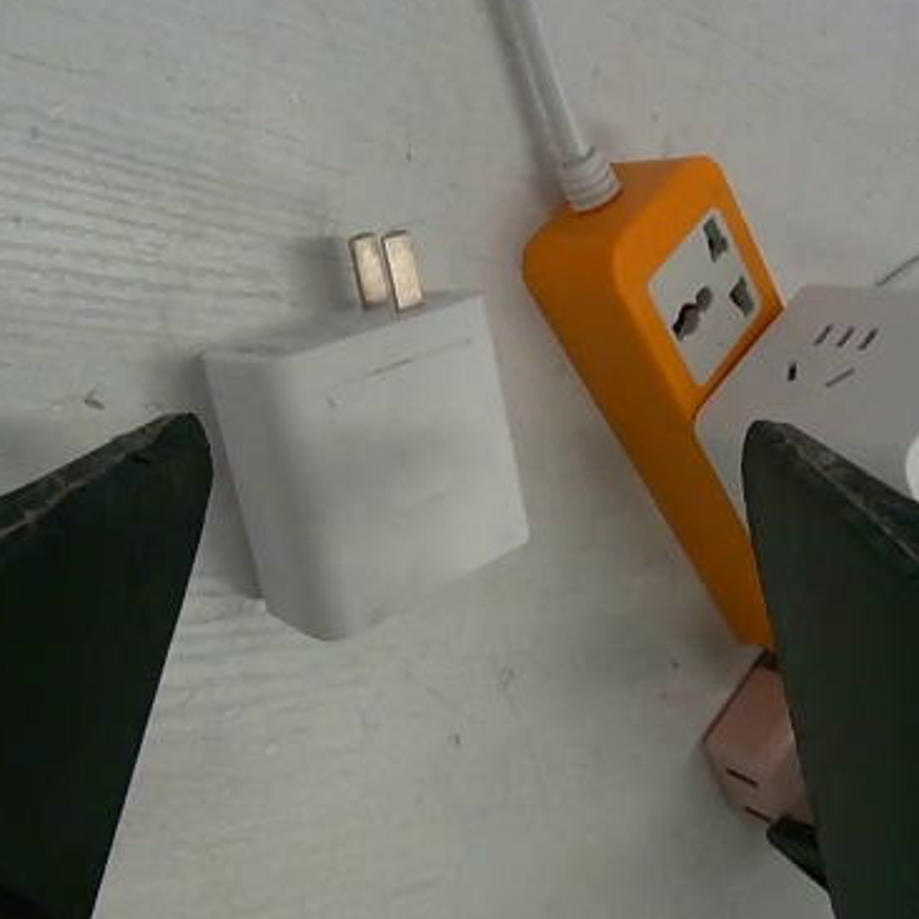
[request] Which is farther from the gripper's fingertips, the white two-prong charger or the pink plug? Format: JSON
[reply] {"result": "pink plug"}
[request] When the orange block at column 672, row 361 is moved to the white cube socket, does it go right or left in the photo? Format: JSON
[reply] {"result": "right"}
[request] In the displayed image, does the orange block at column 672, row 361 lie down or up relative to the pink plug? Format: JSON
[reply] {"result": "up"}
[request] To be placed on the pink plug, does the white cube socket have to go down or up in the frame? Format: JSON
[reply] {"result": "down"}
